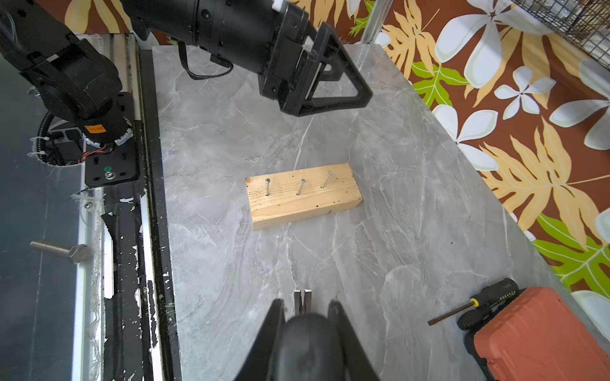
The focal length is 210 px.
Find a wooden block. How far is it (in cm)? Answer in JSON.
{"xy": [280, 208], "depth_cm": 35.5}
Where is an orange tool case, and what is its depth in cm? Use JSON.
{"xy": [534, 343], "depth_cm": 31.8}
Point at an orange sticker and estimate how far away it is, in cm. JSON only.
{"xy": [96, 129], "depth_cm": 33.9}
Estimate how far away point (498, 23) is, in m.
0.470
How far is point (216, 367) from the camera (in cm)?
27.8
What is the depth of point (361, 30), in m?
0.767
